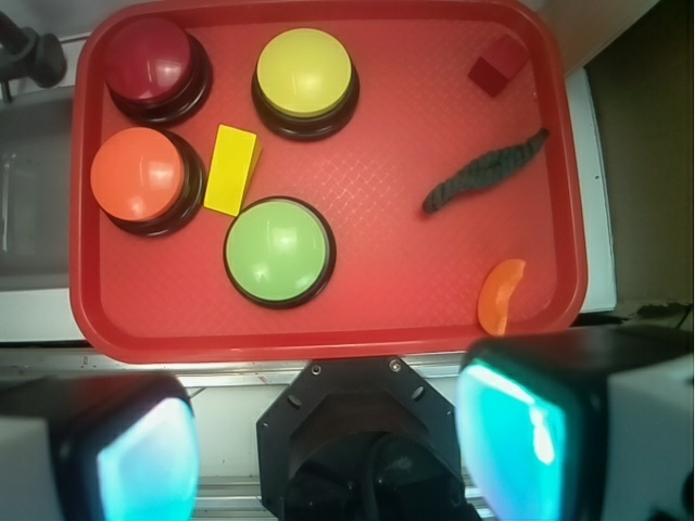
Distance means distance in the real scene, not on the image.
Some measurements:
**Question:** What is the Euclidean distance between the spot at pixel (475, 141) and the spot at pixel (566, 97)? Reply in plain English.
**Answer:** The distance of the spot at pixel (475, 141) from the spot at pixel (566, 97) is about 9 centimetres.

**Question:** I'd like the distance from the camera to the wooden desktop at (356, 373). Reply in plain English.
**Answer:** I can't tell, because I don't see any wooden desktop.

**Question:** At which pixel can you see a red button, and how far away, in cm?
**Answer:** (152, 63), 27 centimetres

**Question:** Depth of the spot at pixel (599, 204) from the viewer? Reply in plain English.
**Answer:** From the lens, the spot at pixel (599, 204) is about 31 centimetres away.

**Question:** Can you tell how far the red tray at (326, 337) is from the camera? Reply in plain English.
**Answer:** Relative to the camera, the red tray at (326, 337) sits at a depth of 29 centimetres.

**Question:** Locate an orange button and estimate the distance from the camera (cm).
**Answer:** (139, 176), 26 centimetres

